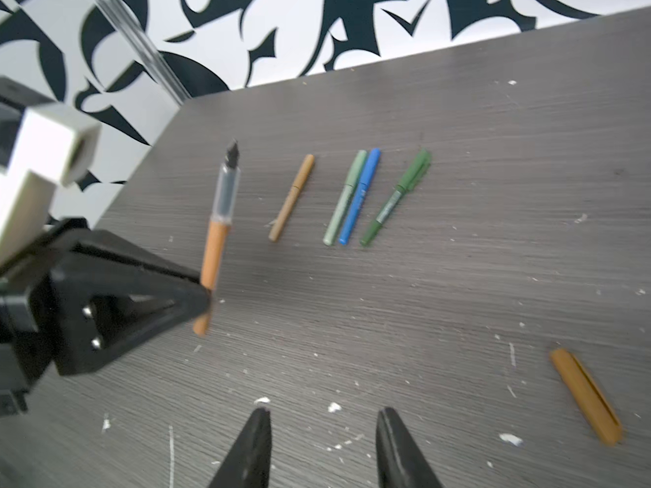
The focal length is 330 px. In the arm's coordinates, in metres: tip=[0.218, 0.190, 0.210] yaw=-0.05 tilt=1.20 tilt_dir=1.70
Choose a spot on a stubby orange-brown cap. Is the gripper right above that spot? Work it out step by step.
Stubby orange-brown cap: at (585, 395)
Spot straight below the gripper: (440, 484)
Offset right in the picture ≈ 0.108 m
Offset up in the picture ≈ 0.041 m
Picture right, in the arm's axes = (cos(yaw), sin(yaw)) = (cos(-0.05), sin(-0.05)) = (0.999, -0.050)
Picture up, in the arm's axes = (-sin(yaw), cos(yaw)) = (0.050, 0.999)
Move = offset right × picture right + offset up × picture up = 0.108 × (0.999, -0.050) + 0.041 × (0.050, 0.999) = (0.110, 0.036) m
Goal = tip + move = (0.218, 0.190) + (0.110, 0.036) = (0.328, 0.226) m
Distance to move = √(0.110² + 0.036²) = 0.116 m
Lined up (within 0.02 m)? 0.116 ≥ 0.02, so no
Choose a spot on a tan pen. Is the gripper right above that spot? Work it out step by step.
Tan pen: at (293, 197)
Spot straight below the gripper: (440, 484)
Offset right in the picture ≈ -0.127 m
Offset up in the picture ≈ 0.307 m
Picture right, in the arm's axes = (cos(yaw), sin(yaw)) = (cos(-0.05), sin(-0.05)) = (0.999, -0.050)
Picture up, in the arm's axes = (-sin(yaw), cos(yaw)) = (0.050, 0.999)
Move = offset right × picture right + offset up × picture up = -0.127 × (0.999, -0.050) + 0.307 × (0.050, 0.999) = (-0.112, 0.313) m
Goal = tip + move = (0.218, 0.190) + (-0.112, 0.313) = (0.106, 0.503) m
Distance to move = √((-0.112)² + 0.313²) = 0.332 m
Lined up (within 0.02 m)? 0.332 ≥ 0.02, so no
